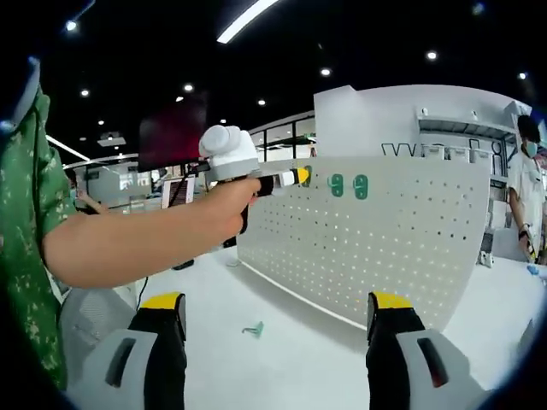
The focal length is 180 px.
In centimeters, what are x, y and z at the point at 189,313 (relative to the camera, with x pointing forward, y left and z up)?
(38.2, 23.0, -26.9)

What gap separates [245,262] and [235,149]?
527 millimetres

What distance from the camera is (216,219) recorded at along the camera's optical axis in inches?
8.08

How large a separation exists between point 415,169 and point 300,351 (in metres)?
0.397

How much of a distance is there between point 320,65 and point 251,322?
309.9cm

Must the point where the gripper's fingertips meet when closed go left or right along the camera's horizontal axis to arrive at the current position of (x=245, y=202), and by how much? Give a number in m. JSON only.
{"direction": "left", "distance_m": 0.052}

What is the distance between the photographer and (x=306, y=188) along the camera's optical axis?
399 millimetres

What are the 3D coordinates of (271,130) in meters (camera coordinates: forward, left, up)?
(4.497, 0.137, 2.176)

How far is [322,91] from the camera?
2551 mm

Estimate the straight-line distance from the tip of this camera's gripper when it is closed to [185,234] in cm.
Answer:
12.8

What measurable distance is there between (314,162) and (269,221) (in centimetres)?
22.0

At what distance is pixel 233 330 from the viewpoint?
341 millimetres

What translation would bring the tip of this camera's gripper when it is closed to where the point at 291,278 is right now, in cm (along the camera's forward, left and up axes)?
(35.7, -3.0, -13.2)

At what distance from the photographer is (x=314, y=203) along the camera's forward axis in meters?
0.388

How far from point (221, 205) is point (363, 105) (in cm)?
294.3

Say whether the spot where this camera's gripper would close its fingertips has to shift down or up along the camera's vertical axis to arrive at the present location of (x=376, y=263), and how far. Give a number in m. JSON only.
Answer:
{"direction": "down", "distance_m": 0.043}

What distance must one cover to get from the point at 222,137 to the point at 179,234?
0.417ft

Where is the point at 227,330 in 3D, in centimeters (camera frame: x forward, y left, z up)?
(34.3, 11.3, -27.6)

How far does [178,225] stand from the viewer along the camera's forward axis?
177 millimetres

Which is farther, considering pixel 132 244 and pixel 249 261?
pixel 249 261

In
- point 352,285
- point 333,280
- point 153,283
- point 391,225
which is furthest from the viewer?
point 153,283

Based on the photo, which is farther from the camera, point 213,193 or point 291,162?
point 291,162

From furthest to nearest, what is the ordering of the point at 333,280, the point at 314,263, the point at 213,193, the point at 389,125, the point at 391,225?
the point at 389,125 > the point at 314,263 > the point at 333,280 > the point at 391,225 > the point at 213,193

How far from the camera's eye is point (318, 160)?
0.361 m

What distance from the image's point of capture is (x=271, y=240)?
1.718 feet

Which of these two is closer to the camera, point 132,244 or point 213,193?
point 132,244

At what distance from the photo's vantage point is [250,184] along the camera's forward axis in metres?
0.238
